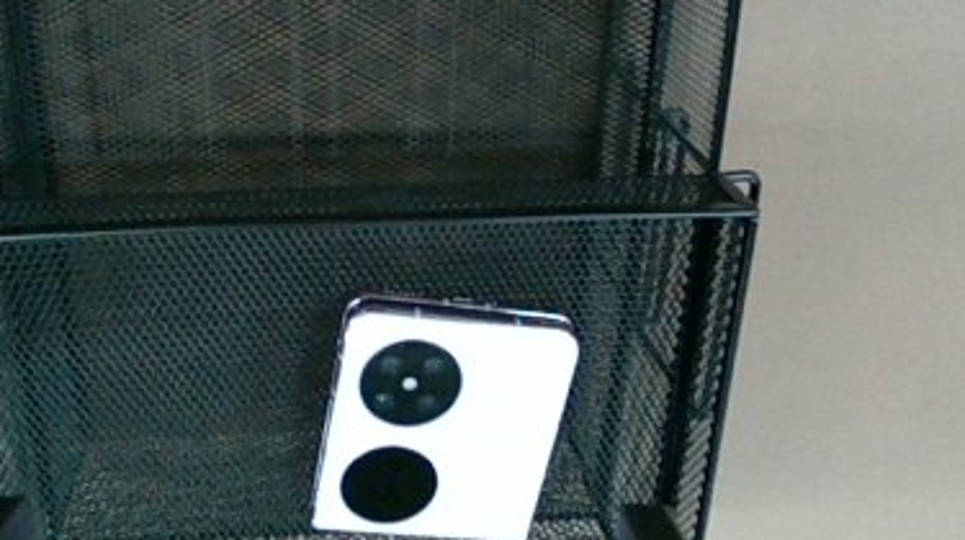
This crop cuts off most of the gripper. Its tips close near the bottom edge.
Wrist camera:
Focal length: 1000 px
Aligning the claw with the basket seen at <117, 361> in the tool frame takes 11.5 cm left and 6.2 cm down.
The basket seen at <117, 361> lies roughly 31.2 cm from the fingertips.
